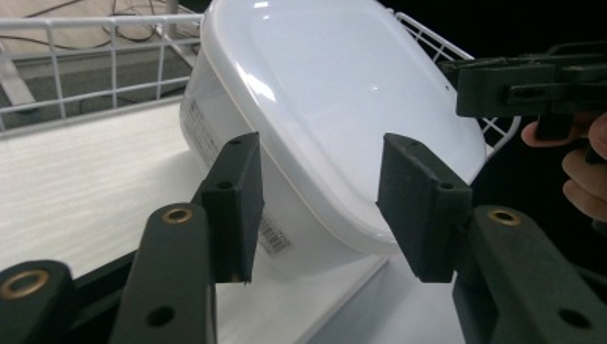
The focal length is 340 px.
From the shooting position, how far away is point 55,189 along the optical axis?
0.347 metres

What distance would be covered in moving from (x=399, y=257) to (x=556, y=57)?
0.315m

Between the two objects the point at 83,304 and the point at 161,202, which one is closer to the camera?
the point at 83,304

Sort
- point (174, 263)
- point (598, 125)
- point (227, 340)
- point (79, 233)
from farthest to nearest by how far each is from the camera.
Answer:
1. point (79, 233)
2. point (227, 340)
3. point (598, 125)
4. point (174, 263)

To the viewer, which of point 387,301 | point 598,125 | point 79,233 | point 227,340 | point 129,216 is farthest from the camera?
point 387,301

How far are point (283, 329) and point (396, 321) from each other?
0.141 meters

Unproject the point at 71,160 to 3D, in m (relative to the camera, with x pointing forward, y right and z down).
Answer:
(0.378, -0.265, -0.013)

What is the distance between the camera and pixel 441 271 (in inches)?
3.17

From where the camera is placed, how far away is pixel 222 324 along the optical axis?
30.4cm

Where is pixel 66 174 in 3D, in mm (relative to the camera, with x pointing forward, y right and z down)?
(365, -261, 3)

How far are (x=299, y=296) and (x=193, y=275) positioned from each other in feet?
1.021

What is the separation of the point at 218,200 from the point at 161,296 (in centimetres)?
2.8

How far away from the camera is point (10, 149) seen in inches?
14.25

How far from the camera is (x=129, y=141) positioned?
426 mm

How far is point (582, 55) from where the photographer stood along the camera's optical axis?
18.8 cm

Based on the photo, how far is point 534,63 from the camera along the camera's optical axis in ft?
0.542

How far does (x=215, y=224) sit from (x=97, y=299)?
2.8cm

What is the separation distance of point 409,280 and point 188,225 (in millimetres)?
411

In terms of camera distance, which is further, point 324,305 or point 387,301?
point 387,301

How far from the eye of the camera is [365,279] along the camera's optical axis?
392 mm

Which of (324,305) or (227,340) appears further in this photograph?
(324,305)

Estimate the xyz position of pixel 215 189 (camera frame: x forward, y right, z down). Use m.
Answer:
(0.080, -0.021, 0.004)

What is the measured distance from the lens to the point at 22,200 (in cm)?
32.8
